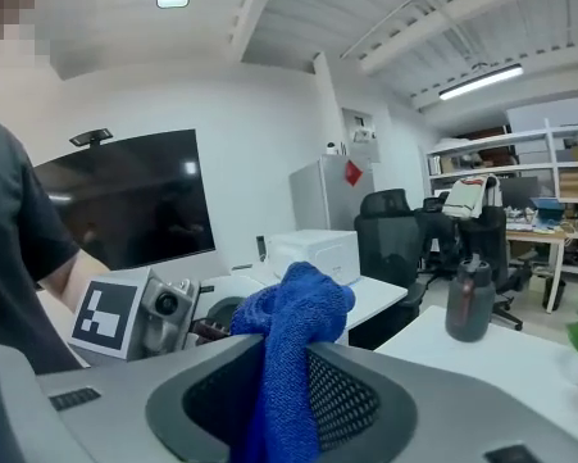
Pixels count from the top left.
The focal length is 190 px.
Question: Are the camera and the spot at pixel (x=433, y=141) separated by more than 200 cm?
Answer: Yep

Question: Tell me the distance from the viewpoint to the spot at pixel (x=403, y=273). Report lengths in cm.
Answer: 104.7 cm

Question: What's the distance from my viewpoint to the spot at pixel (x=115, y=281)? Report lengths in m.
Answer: 0.123 m

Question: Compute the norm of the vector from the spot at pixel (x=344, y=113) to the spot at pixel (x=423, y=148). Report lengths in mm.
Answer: 2057 mm

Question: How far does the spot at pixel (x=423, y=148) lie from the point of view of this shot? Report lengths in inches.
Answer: 112.5 in

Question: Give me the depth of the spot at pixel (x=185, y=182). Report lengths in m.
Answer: 0.941 m

